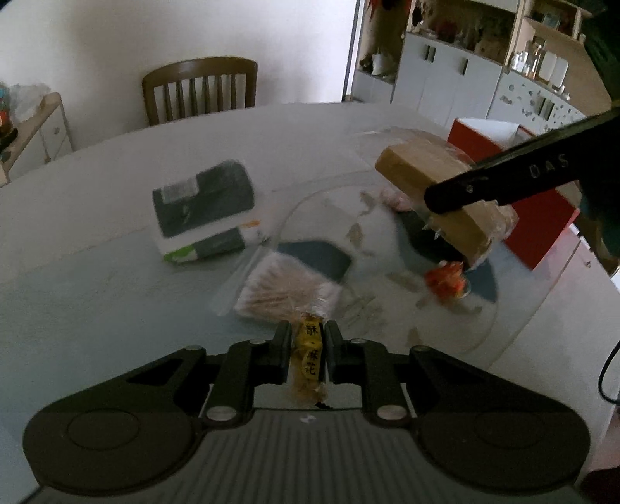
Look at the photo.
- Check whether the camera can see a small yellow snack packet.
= Yes.
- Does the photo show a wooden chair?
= Yes.
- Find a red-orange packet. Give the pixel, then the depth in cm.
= 446,281, 23.5 cm
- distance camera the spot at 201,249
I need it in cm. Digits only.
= 25.0
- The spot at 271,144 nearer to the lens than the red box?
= No.
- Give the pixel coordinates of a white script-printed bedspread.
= Not in this picture.
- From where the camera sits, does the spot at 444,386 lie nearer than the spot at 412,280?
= Yes.
